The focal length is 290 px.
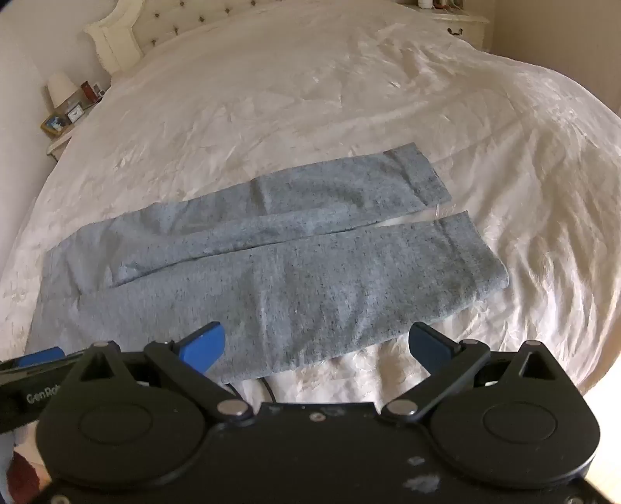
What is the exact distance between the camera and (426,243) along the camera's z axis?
0.342m

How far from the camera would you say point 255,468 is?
4.1cm

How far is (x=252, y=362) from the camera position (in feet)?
0.986

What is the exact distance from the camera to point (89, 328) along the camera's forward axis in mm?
373

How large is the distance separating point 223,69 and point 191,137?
1.279ft

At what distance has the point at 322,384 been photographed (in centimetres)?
28.5

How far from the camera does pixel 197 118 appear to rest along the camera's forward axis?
1.999ft

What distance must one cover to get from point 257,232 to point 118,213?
13.79 inches

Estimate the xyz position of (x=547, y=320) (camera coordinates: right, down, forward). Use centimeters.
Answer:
(28.1, 7.2, 26.4)

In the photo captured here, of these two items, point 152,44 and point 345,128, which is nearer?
point 345,128

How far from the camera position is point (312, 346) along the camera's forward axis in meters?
0.301

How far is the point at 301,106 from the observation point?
53.7 cm

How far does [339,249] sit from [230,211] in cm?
18.9

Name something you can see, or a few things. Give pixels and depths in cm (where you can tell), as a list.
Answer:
- cuffs (458, 240): 33.4 cm
- tufted headboard (128, 35)

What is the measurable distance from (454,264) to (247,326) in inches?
10.10

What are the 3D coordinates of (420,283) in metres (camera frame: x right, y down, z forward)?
(0.120, 0.025, 0.317)

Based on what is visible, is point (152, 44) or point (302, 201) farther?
point (152, 44)

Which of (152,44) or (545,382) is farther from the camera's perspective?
(152,44)
